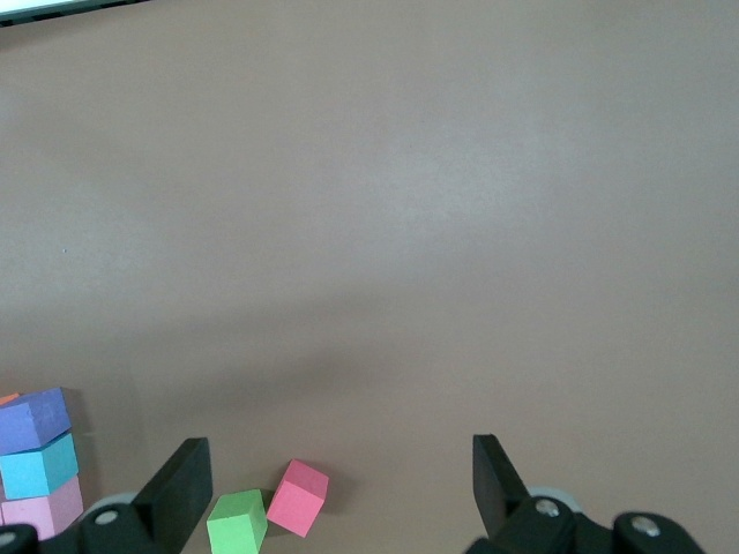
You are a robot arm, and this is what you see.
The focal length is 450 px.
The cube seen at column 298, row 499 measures 6.2 centimetres across.
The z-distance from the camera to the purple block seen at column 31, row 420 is 57.9 centimetres.
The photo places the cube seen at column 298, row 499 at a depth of 58.4 centimetres.
